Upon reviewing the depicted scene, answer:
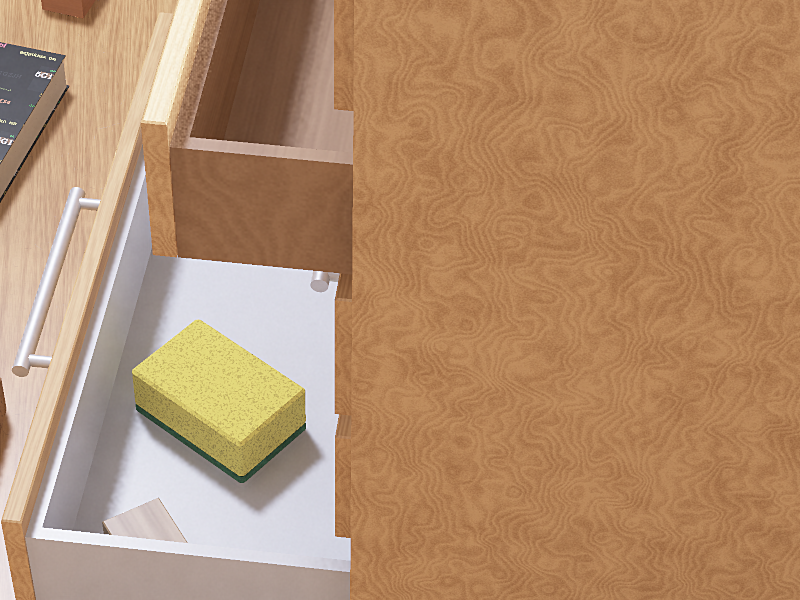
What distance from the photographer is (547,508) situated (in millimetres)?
1103

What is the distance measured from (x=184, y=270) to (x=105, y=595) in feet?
0.96

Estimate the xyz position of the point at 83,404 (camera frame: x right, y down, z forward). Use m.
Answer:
(-0.196, 0.065, 1.302)

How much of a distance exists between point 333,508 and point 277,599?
0.11 metres

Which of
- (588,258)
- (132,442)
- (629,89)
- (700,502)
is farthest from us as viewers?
(132,442)

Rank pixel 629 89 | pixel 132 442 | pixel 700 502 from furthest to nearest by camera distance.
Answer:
1. pixel 132 442
2. pixel 700 502
3. pixel 629 89

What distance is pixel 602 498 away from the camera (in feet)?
3.58

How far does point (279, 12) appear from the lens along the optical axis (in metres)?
1.16

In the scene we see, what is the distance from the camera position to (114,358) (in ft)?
4.54

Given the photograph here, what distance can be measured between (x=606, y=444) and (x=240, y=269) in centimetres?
46.8

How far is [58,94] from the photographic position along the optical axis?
160.5cm

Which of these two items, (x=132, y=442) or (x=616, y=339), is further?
(x=132, y=442)

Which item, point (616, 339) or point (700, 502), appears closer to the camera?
point (616, 339)

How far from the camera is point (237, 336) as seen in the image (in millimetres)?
1422

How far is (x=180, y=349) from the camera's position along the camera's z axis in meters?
1.36

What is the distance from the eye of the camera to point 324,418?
4.507 feet

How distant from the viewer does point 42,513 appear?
1.23m

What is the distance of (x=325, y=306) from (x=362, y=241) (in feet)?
1.54

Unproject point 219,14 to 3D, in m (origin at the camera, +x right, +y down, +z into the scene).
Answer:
(-0.090, -0.142, 1.047)

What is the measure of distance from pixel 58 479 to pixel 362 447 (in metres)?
0.25

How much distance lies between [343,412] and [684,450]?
0.18 meters

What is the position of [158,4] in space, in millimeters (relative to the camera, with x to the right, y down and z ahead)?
(-194, -237, 1692)
